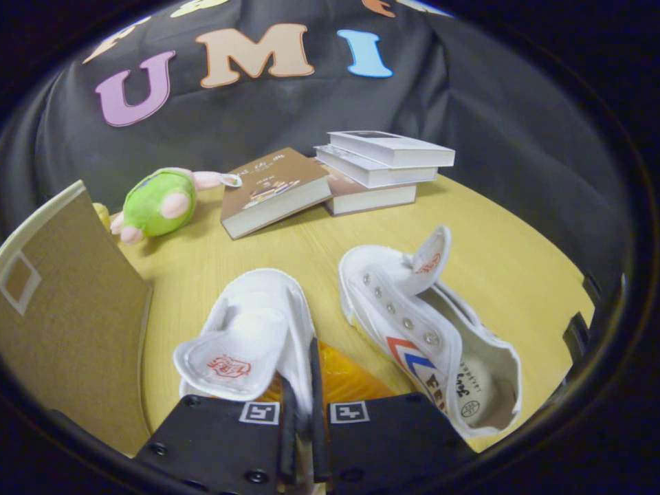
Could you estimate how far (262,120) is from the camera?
0.593 metres

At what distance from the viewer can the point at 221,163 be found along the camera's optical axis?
0.639 meters

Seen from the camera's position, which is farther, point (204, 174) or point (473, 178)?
point (473, 178)

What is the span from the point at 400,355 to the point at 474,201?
0.430m

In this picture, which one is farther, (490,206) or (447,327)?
(490,206)

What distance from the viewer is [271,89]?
524 mm

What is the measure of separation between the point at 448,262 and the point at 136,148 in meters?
0.902

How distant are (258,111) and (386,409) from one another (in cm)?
79.6

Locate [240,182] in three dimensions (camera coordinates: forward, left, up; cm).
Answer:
(37.1, 15.9, 13.7)

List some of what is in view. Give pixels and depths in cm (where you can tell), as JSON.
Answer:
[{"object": "yellow wooden table", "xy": [513, 254]}, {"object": "brown-covered book", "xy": [273, 189], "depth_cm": 30.8}, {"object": "storage box", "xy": [66, 309]}]

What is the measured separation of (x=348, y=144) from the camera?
17.36 inches

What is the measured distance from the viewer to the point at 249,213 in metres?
0.291

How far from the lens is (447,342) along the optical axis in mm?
97

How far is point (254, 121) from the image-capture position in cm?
58.5

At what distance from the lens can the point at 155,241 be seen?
0.985 feet

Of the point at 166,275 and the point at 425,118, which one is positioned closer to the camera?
the point at 166,275

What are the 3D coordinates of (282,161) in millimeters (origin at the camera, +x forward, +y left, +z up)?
(415, 91, 200)

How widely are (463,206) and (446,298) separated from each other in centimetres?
33.4
